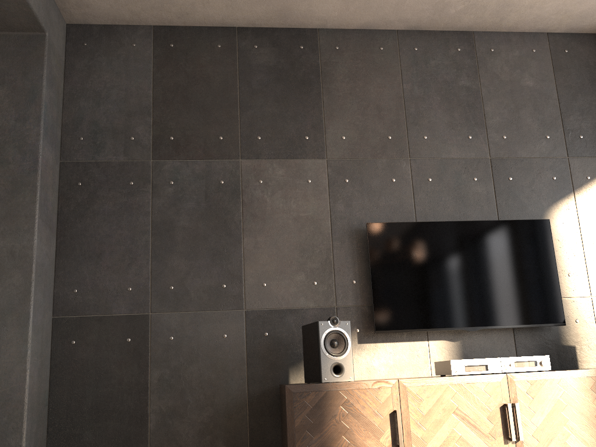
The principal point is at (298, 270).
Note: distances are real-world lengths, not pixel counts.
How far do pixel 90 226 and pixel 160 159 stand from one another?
0.63 metres

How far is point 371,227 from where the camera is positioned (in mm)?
3354

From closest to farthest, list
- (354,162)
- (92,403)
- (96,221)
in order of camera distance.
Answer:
1. (92,403)
2. (96,221)
3. (354,162)

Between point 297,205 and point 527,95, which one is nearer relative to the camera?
point 297,205

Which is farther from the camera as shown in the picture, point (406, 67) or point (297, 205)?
point (406, 67)

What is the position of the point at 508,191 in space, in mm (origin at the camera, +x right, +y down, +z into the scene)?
(1470, -551, 3592)

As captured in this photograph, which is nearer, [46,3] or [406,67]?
[46,3]

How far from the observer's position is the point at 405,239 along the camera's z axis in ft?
11.0

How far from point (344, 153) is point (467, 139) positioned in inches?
35.3

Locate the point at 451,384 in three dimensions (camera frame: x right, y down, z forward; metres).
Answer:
(0.82, 0.61, 2.75)

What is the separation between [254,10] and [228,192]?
1.27 meters

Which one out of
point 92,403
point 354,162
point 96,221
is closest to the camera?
point 92,403

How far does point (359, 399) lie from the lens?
268 centimetres

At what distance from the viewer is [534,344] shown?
3378 millimetres

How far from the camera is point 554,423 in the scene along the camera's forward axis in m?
2.75

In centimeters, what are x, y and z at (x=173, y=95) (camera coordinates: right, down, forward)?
(-85, -119, 351)

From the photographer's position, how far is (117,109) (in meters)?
3.45

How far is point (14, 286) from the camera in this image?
2.86 m

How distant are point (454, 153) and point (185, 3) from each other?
6.84ft

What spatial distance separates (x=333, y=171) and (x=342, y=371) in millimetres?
1420

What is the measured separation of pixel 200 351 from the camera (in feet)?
10.4

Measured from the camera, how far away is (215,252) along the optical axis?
3309 millimetres

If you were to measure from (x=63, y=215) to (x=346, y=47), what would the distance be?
89.6 inches
